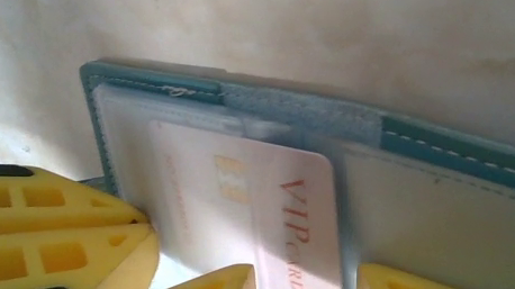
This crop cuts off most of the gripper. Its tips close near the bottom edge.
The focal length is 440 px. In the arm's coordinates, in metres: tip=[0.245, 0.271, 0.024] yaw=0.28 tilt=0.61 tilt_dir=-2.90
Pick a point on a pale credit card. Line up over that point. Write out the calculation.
Pale credit card: at (247, 200)
Where the gripper would land: (322, 267)
Error right in the image ≈ -0.020 m
Error up in the image ≈ 0.010 m
Image right, in the arm's axes = (cos(yaw), sin(yaw)) = (cos(0.28), sin(0.28)) = (0.961, 0.276)
Image up, in the arm's axes = (-sin(yaw), cos(yaw)) = (-0.276, 0.961)
Move = error right × image right + error up × image up = -0.020 × (0.961, 0.276) + 0.010 × (-0.276, 0.961) = (-0.022, 0.004) m
New position = tip + move = (0.245, 0.271) + (-0.022, 0.004) = (0.223, 0.275) m
Length of the move = √((-0.022)² + 0.004²) = 0.022 m
Already lined up (within 0.02 m)? 0.022 ≥ 0.02, so no
